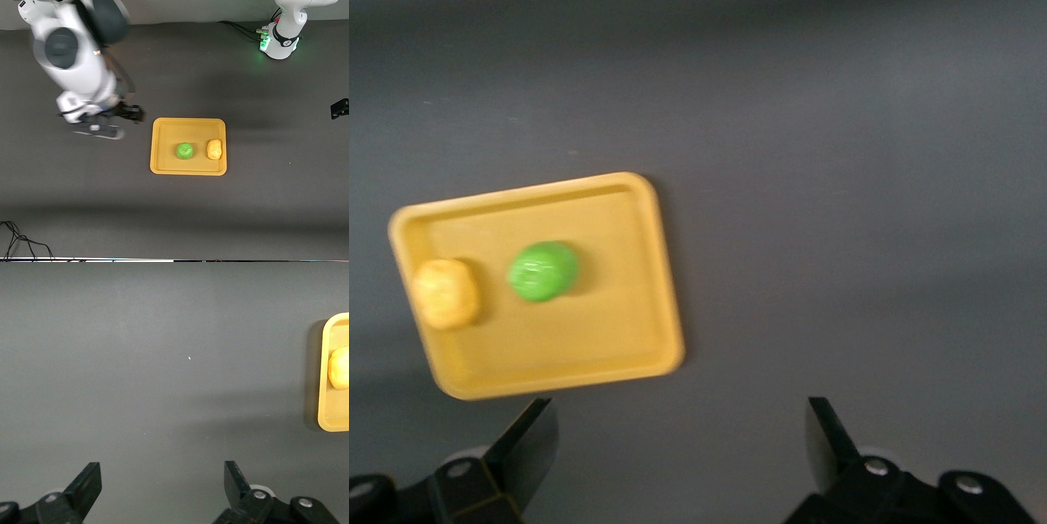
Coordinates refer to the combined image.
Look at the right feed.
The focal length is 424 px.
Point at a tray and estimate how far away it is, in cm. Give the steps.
Location: (623, 350)
Opposite edges: (413, 310), (670, 268)
Apparent size = sqrt((670 - 413)^2 + (310 - 268)^2) = 260 px
Actual size: about 33.1 cm
Depth = focal length * actual size / apparent size = 424 * 33.1 / 260 = 54.0 cm
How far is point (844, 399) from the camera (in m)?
0.586
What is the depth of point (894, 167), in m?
0.519
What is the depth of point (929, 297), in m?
0.554
